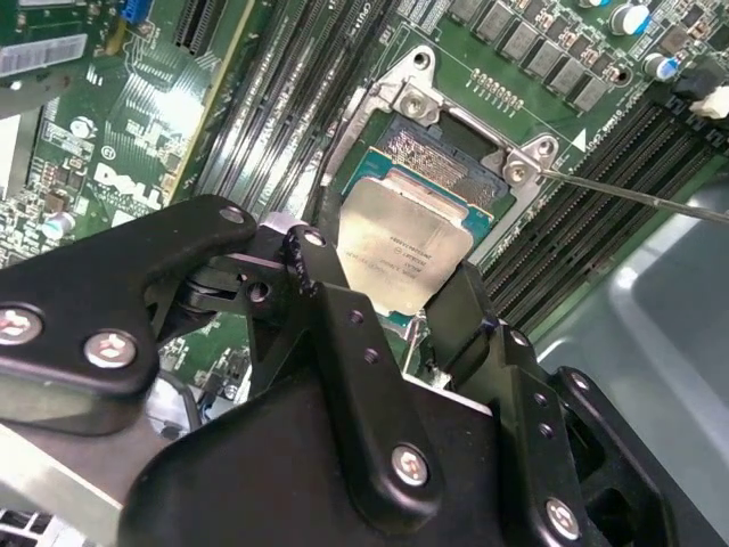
viewer distance to the thin socket lever at (638, 197) (cm):
13
the cpu at (401, 242) depth estimate (cm):
15
depth to pixel (534, 484) (cm):
7
